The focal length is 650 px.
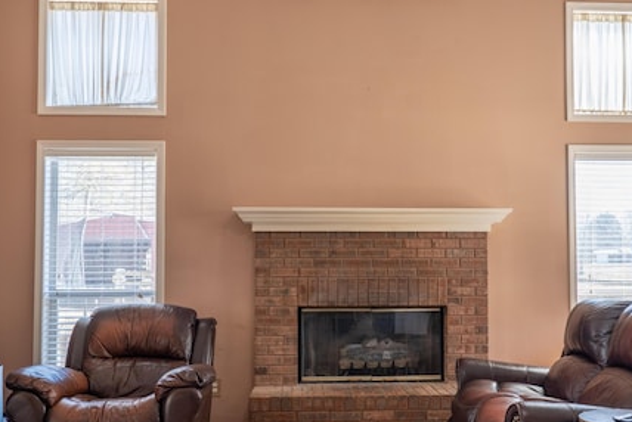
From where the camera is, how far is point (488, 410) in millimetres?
3252

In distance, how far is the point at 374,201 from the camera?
4.88 metres

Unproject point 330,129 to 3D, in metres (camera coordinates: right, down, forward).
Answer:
(0.11, -0.62, 4.93)

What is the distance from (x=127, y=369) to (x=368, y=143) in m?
2.33

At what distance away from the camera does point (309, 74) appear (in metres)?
4.97

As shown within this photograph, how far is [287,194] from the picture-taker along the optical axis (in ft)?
16.0

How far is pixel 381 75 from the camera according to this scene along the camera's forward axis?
4.97 meters

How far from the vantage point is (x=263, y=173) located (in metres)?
4.91

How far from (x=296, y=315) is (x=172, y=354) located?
3.17 feet

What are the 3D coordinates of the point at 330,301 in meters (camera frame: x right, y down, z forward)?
(0.11, 0.67, 4.73)

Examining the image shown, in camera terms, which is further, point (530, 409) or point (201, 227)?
point (201, 227)

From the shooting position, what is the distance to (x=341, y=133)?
493 centimetres

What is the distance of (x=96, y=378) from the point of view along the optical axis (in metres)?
4.10

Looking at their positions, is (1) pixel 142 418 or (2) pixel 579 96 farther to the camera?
(2) pixel 579 96

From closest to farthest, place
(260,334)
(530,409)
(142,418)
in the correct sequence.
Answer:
(530,409) → (142,418) → (260,334)

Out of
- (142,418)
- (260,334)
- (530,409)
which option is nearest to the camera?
(530,409)

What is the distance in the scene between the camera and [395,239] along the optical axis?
4744mm

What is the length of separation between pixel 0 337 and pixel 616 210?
186 inches

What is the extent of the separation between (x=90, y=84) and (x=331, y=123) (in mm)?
1817

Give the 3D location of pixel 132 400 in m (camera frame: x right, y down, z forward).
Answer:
(-1.02, 1.06, 3.63)

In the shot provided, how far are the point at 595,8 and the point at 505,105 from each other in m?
1.07

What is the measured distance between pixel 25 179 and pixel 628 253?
4.58 meters
